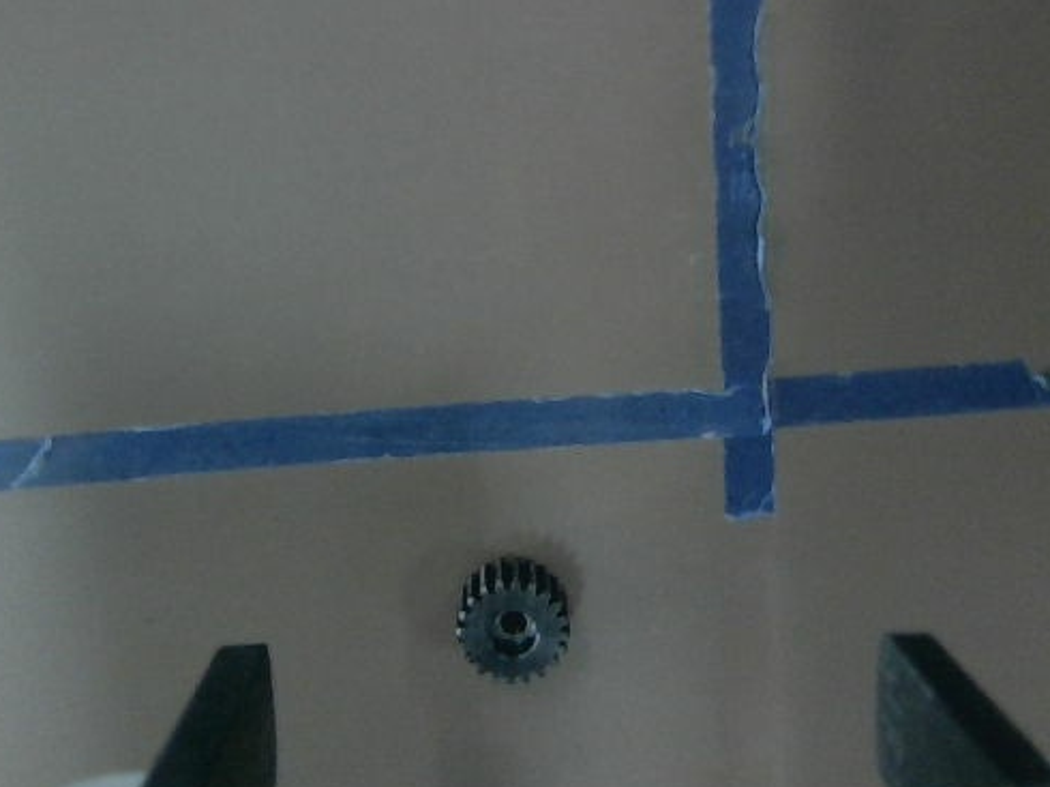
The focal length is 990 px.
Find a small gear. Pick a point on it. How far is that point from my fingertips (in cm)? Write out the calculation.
Where the fingertips would meet: pixel (567, 663), depth ≈ 16.0 cm
Small gear: pixel (515, 612), depth ≈ 19.5 cm
Forward = object depth − fingertip depth = 19.5 − 16.0 = 3.5 cm
Right of the fingertips ≈ -0.7 cm
Down from the fingertips ≈ 0.2 cm
Straight-line distance = √(forward² + right² + down²) = √(3.5² + (-0.7)² + 0.2²) = 3.6 cm
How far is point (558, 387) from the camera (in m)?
0.19
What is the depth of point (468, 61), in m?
0.18
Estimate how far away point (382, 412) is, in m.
0.19
